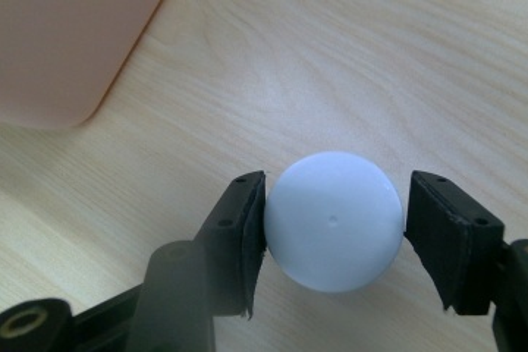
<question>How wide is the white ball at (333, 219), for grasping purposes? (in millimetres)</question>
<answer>Close to 38 mm.</answer>
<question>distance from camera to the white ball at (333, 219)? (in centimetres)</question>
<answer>Looks like 8.5 cm.</answer>
